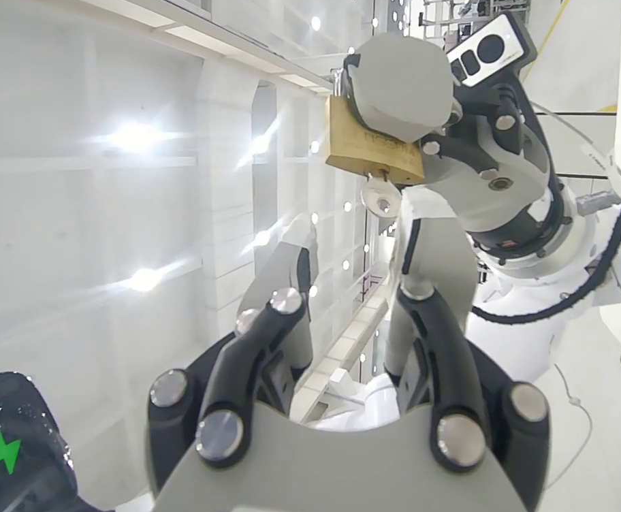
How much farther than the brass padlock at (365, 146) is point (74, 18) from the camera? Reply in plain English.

2.24m.

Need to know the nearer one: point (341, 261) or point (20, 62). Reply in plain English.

Should be point (20, 62).

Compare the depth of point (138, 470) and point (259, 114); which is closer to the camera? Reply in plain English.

That would be point (138, 470).

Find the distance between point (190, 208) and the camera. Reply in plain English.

Maybe 3.83m.

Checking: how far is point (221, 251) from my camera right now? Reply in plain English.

Point (221, 251) sits about 4.11m away.

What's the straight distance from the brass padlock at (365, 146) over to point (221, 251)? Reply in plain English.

~4.13m

